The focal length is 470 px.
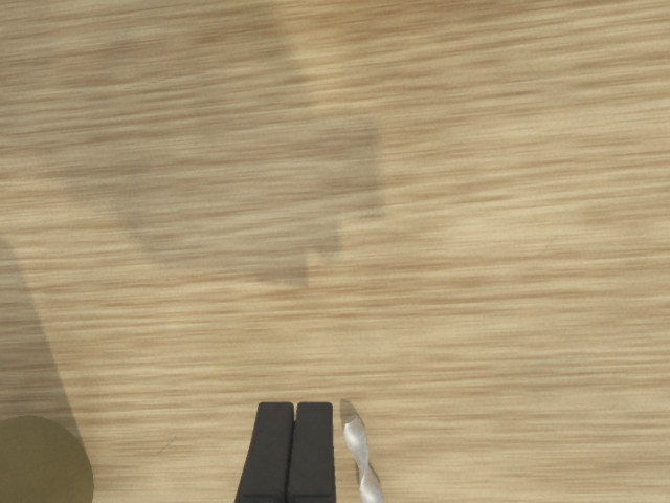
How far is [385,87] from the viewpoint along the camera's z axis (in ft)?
0.508

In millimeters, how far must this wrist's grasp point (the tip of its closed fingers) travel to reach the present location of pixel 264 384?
55

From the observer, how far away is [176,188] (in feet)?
0.534

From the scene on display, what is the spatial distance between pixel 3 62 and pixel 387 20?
0.139 meters

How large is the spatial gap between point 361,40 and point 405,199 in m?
0.055

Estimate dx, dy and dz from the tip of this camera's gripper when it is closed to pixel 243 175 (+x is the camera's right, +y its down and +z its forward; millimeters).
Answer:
(-23, -67, 52)

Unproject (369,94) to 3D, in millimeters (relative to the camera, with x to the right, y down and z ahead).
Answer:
(11, -52, 155)

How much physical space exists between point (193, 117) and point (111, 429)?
0.114 meters

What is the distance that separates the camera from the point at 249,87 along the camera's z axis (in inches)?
6.29

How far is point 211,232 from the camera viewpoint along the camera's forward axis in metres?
0.162

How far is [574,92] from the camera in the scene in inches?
5.84

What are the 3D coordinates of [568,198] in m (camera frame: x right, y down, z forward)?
(0.075, -0.017, 0.149)

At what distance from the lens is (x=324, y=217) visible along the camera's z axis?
0.517ft

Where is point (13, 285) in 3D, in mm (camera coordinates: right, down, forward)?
(-117, 12, 170)

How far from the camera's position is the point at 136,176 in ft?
0.539

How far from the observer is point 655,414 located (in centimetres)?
14.7

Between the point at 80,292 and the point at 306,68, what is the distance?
0.112m

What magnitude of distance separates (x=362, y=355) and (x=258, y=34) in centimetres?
11.4

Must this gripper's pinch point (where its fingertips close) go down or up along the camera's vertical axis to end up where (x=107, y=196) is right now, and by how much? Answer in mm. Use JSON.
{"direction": "up", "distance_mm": 60}

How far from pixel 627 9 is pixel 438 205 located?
0.276ft

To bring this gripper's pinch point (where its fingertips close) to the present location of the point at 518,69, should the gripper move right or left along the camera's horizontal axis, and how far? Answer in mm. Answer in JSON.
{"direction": "right", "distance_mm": 68}

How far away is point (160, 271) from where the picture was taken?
0.164 m
